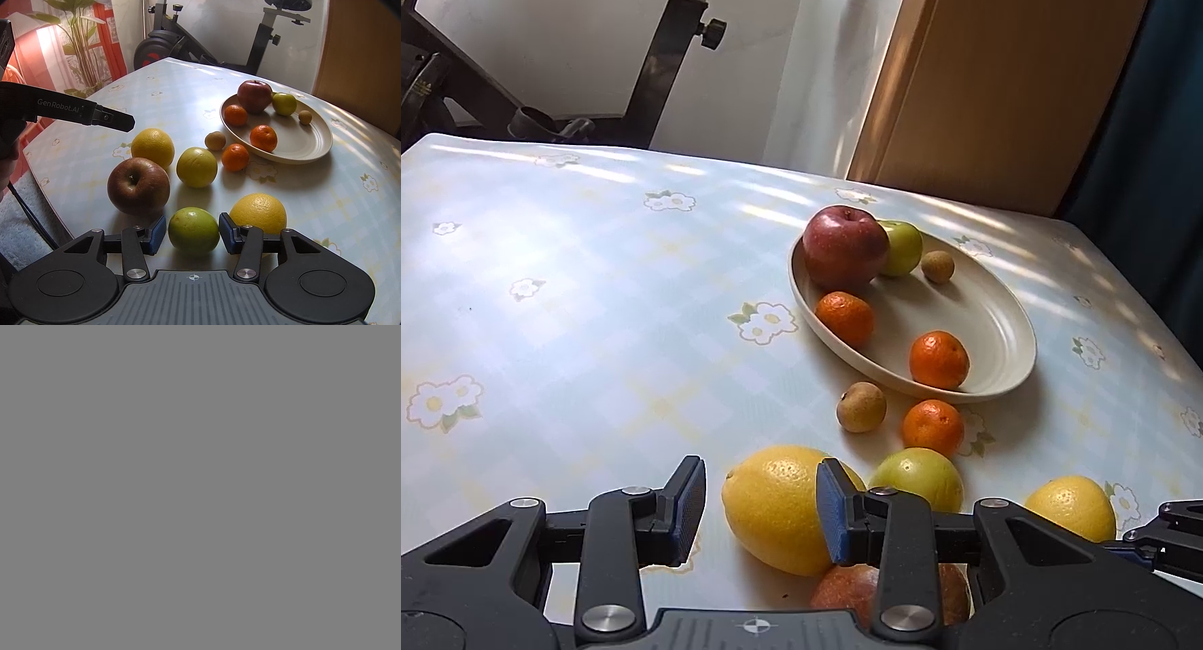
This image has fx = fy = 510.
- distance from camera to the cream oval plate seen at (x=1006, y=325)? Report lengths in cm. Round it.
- 39 centimeters
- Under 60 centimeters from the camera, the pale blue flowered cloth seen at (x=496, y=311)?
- yes
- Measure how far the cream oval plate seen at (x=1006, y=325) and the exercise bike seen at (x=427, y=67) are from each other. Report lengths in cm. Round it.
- 92 centimeters
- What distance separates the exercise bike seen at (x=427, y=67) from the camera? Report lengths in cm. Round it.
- 60 centimeters
